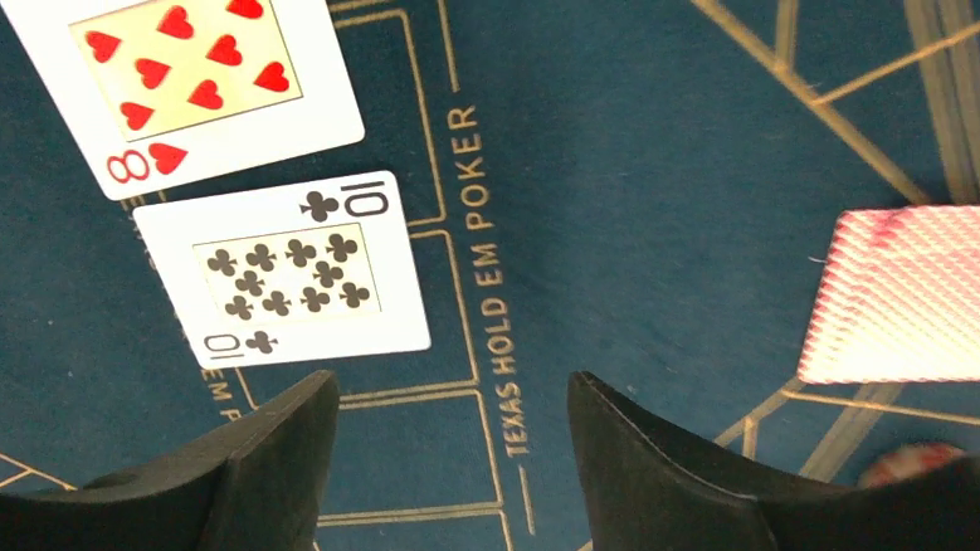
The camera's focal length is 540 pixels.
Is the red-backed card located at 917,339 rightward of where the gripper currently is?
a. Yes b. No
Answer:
a
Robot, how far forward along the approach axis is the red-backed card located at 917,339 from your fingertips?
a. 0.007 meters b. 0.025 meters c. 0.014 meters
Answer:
b
